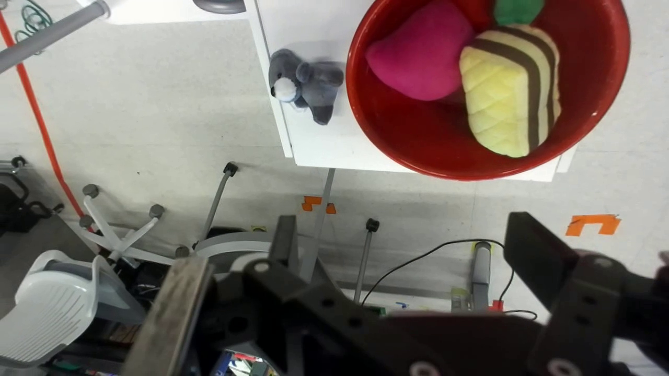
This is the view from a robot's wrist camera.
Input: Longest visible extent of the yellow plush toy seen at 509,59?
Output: About 83 mm
